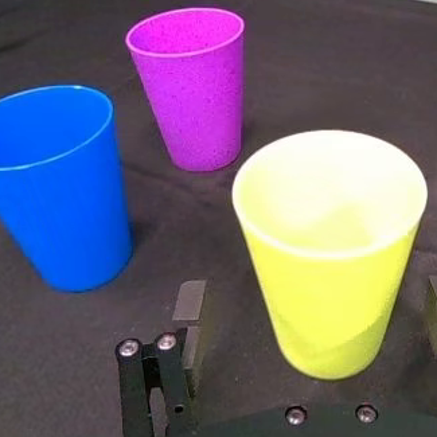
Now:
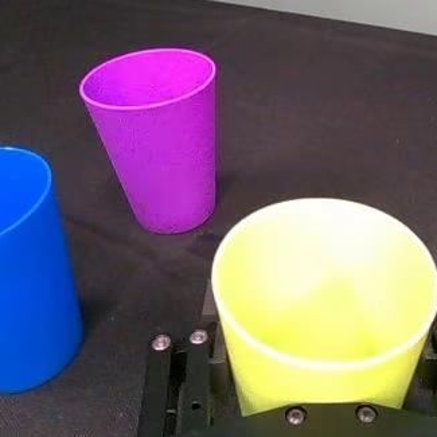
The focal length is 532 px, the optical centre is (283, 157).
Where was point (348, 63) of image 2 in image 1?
[360, 29]
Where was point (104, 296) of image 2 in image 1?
[147, 220]
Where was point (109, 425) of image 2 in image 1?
[158, 315]
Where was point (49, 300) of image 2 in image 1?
[109, 211]
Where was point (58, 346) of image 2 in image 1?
[114, 253]
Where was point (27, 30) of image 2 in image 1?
out of view
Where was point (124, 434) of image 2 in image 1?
[171, 322]
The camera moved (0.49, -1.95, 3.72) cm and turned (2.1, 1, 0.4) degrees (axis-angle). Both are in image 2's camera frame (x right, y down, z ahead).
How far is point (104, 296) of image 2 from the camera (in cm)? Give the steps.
Same point in image 1: (147, 220)
Lens distortion: small
Without the rotation = (147, 220) rotated by (-2.1, -1, -0.4) degrees = (137, 241)
Shift in y = 241 − 296 = -55 px
Pixels from centre = 241 − 157 = 84 px
Depth = (focal length × move down − pixels from centre × move ahead) / shift = (532 × (-1.95) − 84 × 3.72) / (-55) = (-1037.4 − 312.48) / (-55) = -1349.88 / (-55) = 24.5 cm
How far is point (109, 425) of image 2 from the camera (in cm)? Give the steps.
Same point in image 1: (158, 315)
Lens distortion: small
Without the rotation = (158, 315) rotated by (-2.1, -1, -0.4) degrees = (148, 338)
Shift in y = 338 − 425 = -87 px
Pixels from centre = 338 − 157 = 181 px
Depth = (focal length × move down − pixels from centre × move ahead) / shift = (532 × (-1.95) − 181 × 3.72) / (-87) = (-1037.4 − 673.32) / (-87) = -1710.72 / (-87) = 19.7 cm
